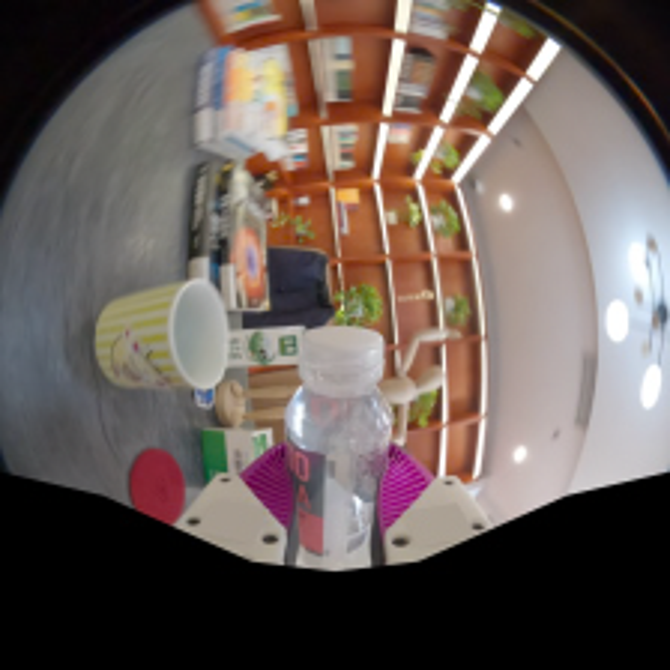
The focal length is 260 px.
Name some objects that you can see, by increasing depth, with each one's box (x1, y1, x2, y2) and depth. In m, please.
1. yellow striped paper cup: [96, 278, 227, 389]; 0.126 m
2. red round coaster: [129, 449, 185, 523]; 0.168 m
3. green and white box: [200, 428, 272, 482]; 0.268 m
4. green and white box: [227, 326, 305, 368]; 0.351 m
5. black chair: [242, 248, 335, 329]; 0.954 m
6. green potted plant: [410, 144, 461, 173]; 1.724 m
7. green potted plant: [431, 200, 461, 239]; 2.146 m
8. green potted plant: [407, 194, 422, 227]; 2.199 m
9. green potted plant: [332, 284, 383, 326]; 2.205 m
10. green potted plant: [446, 296, 470, 326]; 2.231 m
11. green potted plant: [272, 212, 314, 245]; 2.273 m
12. wooden bookshelf: [197, 0, 544, 482]; 2.323 m

